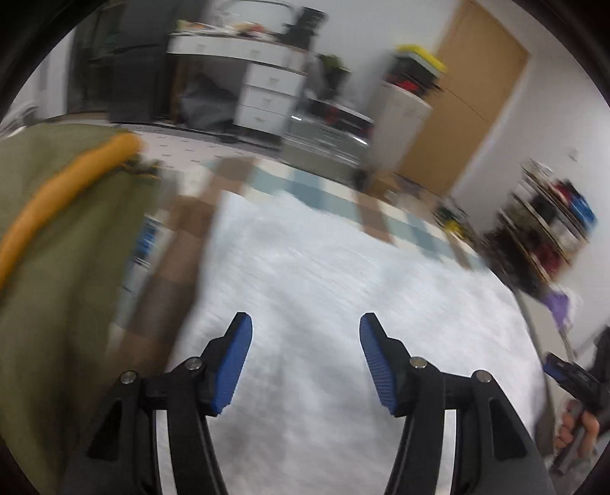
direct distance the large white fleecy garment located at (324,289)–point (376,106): 1.57 meters
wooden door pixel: (469,110)
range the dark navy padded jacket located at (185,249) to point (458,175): not in the image
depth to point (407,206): 1.55 meters
